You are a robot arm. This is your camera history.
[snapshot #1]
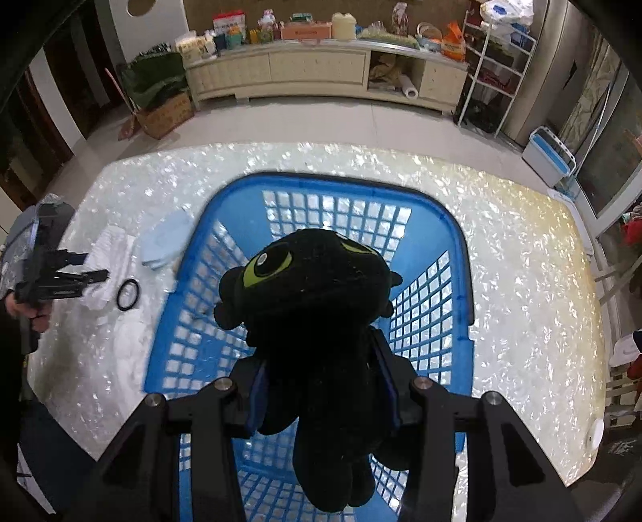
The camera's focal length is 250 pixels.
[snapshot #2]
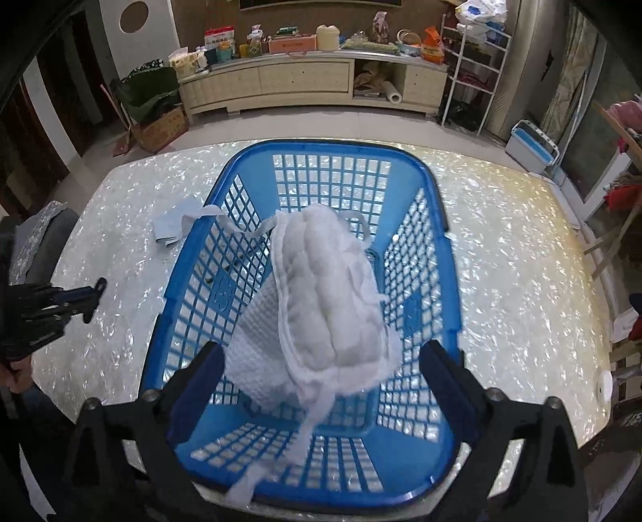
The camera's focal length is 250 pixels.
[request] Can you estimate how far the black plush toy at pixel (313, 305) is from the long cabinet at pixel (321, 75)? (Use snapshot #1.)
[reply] about 148.7cm
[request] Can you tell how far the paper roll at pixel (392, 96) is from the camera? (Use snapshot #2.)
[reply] about 118.7cm
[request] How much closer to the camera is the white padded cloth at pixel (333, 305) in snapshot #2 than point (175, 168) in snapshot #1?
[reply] 21.5cm
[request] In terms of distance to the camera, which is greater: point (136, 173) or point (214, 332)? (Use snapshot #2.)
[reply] point (136, 173)
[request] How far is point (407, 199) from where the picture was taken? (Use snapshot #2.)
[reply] about 20.8cm
